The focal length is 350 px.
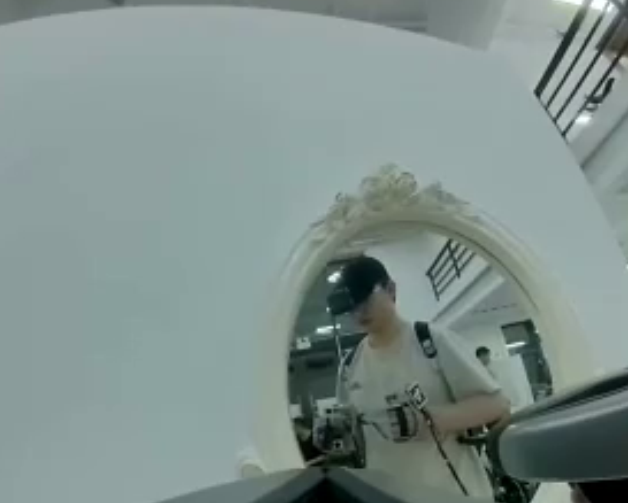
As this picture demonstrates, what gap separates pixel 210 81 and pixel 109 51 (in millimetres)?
460

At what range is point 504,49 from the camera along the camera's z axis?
370.7 cm

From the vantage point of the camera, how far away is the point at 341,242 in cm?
58.1

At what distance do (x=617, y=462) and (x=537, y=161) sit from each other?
0.766 metres

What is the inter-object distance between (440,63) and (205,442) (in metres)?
0.997

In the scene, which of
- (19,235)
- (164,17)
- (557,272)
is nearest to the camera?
(557,272)

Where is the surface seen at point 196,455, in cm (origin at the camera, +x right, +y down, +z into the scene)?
(-18.1, 30.6, 45.7)

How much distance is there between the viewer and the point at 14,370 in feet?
1.734

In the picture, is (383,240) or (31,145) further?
(31,145)

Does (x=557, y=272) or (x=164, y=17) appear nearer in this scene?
(x=557, y=272)

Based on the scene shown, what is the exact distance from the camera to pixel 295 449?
1.439 feet

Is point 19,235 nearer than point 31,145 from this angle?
Yes

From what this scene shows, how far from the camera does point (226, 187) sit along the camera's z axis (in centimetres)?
66.1

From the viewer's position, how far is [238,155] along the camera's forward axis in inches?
27.35

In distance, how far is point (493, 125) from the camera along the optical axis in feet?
2.396

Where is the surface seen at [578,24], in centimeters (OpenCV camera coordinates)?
(229.5, -209.6, 237.6)

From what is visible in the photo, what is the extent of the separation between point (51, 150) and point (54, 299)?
0.428 meters

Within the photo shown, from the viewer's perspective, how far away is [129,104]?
807mm

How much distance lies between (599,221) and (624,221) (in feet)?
10.486

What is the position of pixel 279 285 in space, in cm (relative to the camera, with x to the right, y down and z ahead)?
(-5.5, 5.4, 54.2)

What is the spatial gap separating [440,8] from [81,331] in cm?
514.4

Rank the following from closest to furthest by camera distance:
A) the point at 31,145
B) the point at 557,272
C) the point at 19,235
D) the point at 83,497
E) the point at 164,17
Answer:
1. the point at 83,497
2. the point at 557,272
3. the point at 19,235
4. the point at 31,145
5. the point at 164,17

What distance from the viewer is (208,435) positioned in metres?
0.469
